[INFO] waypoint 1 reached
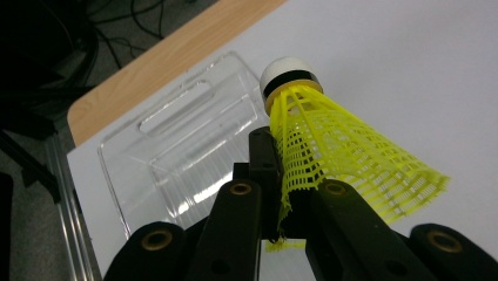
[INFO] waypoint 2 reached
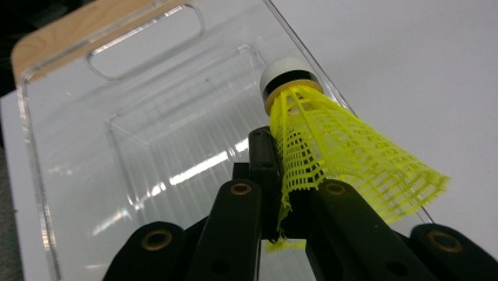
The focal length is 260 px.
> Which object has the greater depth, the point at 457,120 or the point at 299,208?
The point at 457,120
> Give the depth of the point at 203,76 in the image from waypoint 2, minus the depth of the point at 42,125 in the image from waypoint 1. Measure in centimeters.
-98.8 centimeters
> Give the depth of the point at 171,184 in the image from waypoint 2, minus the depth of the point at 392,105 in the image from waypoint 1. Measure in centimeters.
-5.2 centimeters
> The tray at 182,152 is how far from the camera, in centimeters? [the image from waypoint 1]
About 29.4 centimeters
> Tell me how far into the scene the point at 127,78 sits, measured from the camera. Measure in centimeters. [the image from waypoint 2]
About 23.6 centimeters
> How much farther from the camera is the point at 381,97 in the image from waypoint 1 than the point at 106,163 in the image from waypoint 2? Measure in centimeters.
4.2 centimeters
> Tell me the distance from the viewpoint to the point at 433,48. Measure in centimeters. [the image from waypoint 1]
About 25.9 centimeters
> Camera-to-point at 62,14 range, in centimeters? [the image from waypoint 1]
About 124.4 centimeters
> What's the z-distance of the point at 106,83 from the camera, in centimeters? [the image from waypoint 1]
About 39.0 centimeters
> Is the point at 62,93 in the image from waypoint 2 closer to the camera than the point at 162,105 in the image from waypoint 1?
Yes
